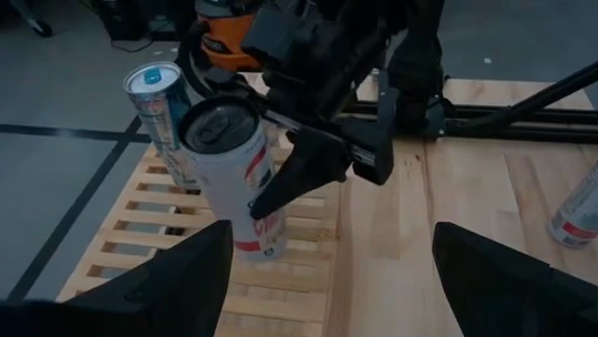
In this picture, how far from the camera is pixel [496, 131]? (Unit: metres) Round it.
~0.66 m

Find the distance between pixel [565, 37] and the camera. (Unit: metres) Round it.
~2.50 m

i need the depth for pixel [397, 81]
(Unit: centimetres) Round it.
~61 cm

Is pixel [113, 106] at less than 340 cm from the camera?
Yes

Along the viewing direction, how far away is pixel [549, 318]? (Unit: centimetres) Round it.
~6 cm

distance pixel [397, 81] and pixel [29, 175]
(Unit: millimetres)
~2159 mm

